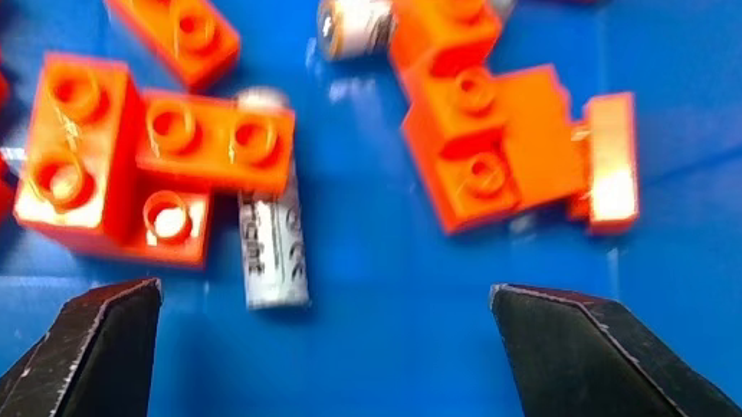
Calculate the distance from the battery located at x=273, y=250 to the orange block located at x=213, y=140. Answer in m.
~0.024 m

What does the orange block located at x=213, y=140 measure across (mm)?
~17 mm

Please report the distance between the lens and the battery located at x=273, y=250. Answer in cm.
~11.4 cm

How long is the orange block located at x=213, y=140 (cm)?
~2.7 cm

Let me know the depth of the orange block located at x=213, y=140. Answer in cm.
~10.9 cm

